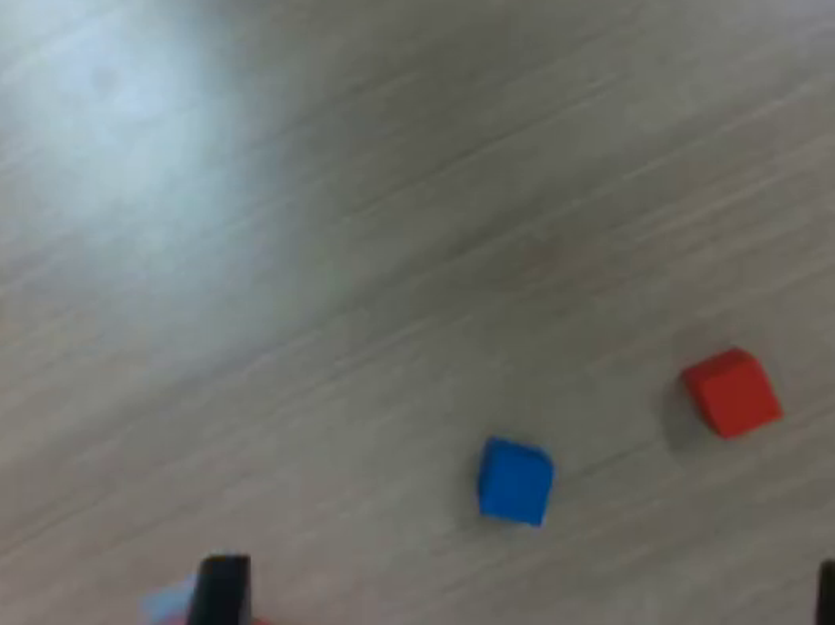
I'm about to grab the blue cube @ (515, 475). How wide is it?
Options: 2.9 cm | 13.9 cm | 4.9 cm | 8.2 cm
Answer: 2.9 cm
